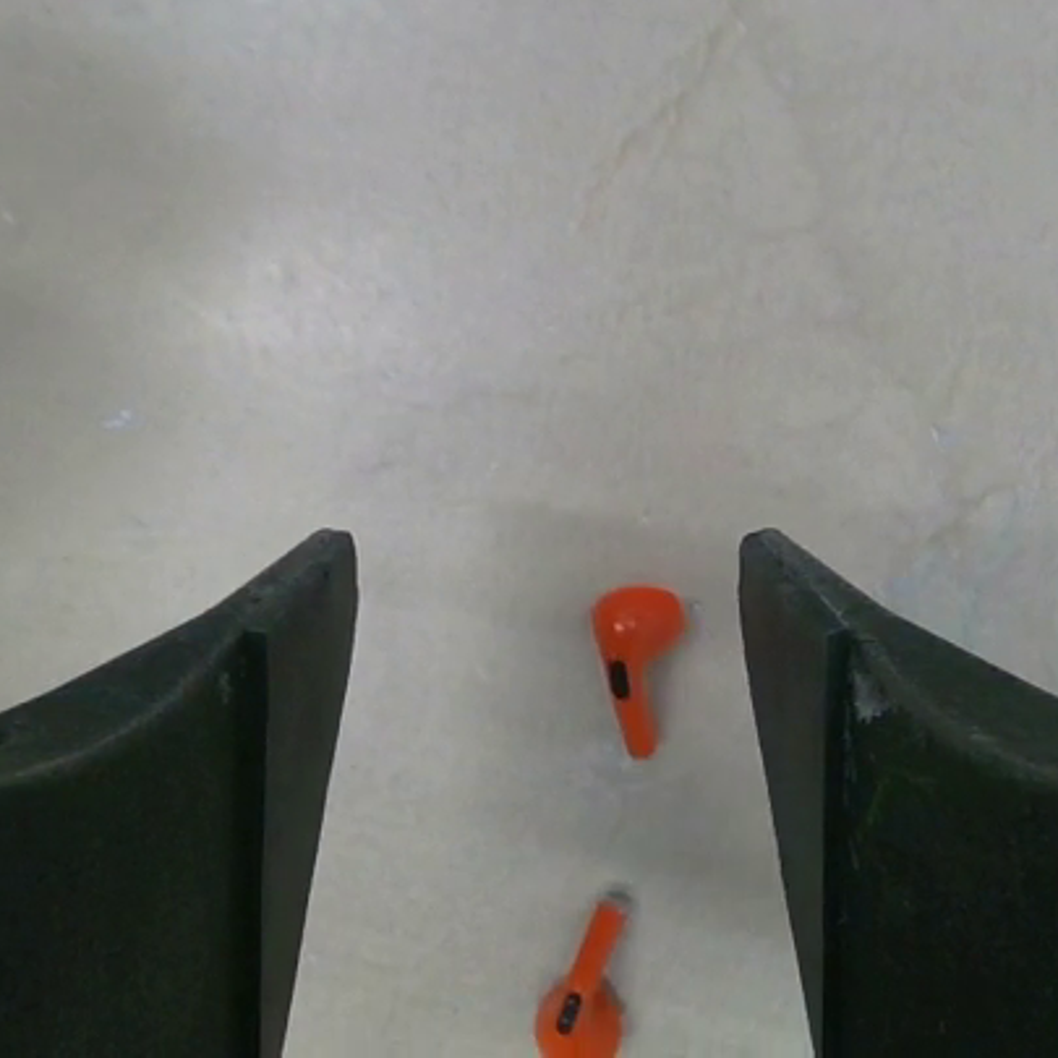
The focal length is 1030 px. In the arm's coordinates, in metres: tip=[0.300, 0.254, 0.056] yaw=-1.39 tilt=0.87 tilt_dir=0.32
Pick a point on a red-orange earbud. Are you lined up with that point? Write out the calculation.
Red-orange earbud: at (633, 620)
Spot straight below the gripper: (584, 522)
Gap right in the image ≈ 0.010 m
Gap up in the image ≈ -0.016 m
Image right, in the arm's axes = (cos(yaw), sin(yaw)) = (cos(-1.39), sin(-1.39)) = (0.180, -0.984)
Image up, in the arm's axes = (-sin(yaw), cos(yaw)) = (0.984, 0.180)
Move = gap right × image right + gap up × image up = 0.010 × (0.180, -0.984) + (-0.016) × (0.984, 0.180) = (-0.014, -0.013) m
New position = tip + move = (0.300, 0.254) + (-0.014, -0.013) = (0.286, 0.241) m
Length of the move = √((-0.014)² + (-0.013)²) = 0.019 m
Lined up (within 0.02 m)? 0.019 < 0.02, so yes
